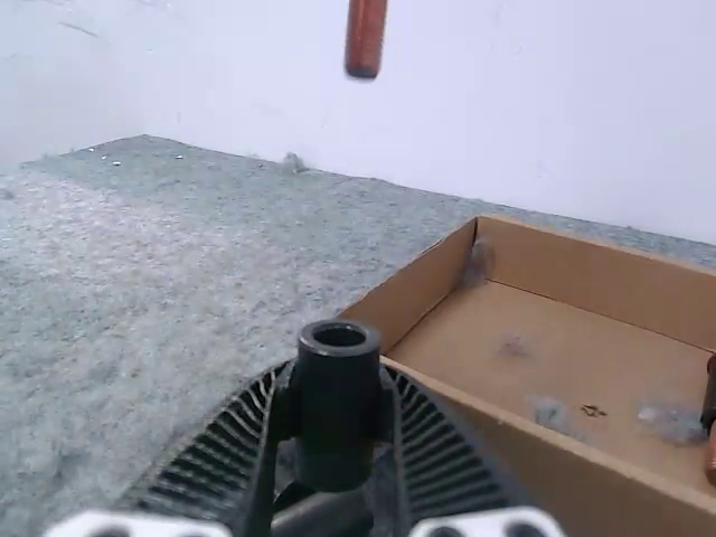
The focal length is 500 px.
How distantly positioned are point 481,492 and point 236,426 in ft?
0.151

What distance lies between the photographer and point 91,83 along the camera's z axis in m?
0.660

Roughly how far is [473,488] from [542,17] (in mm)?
371

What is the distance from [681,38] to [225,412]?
37.1cm

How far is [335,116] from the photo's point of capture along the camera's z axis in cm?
48.9

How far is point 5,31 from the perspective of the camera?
716mm

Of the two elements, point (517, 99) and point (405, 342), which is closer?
point (405, 342)

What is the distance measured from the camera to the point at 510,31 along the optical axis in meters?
0.378

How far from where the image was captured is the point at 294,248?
356mm

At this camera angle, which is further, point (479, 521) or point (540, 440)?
point (540, 440)

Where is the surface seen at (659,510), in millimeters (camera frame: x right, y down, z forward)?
(79, 65, 137)

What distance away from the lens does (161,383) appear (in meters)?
0.231

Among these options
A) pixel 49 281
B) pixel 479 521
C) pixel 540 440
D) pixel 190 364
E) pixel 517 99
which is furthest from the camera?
pixel 517 99

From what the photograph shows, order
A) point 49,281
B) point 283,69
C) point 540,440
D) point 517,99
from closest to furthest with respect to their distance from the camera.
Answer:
point 540,440
point 49,281
point 517,99
point 283,69

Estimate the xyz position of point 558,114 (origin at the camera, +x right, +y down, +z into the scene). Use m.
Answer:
(0.144, -0.118, 0.385)

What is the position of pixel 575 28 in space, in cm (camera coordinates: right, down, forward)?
(14.5, -16.9, 35.6)

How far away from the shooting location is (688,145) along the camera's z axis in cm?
35.0

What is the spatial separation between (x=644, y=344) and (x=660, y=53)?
20.6cm

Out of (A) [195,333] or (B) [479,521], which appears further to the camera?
(A) [195,333]

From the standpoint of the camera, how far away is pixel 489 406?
15.9cm

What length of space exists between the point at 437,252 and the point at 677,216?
0.721ft

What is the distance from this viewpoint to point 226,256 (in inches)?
13.54
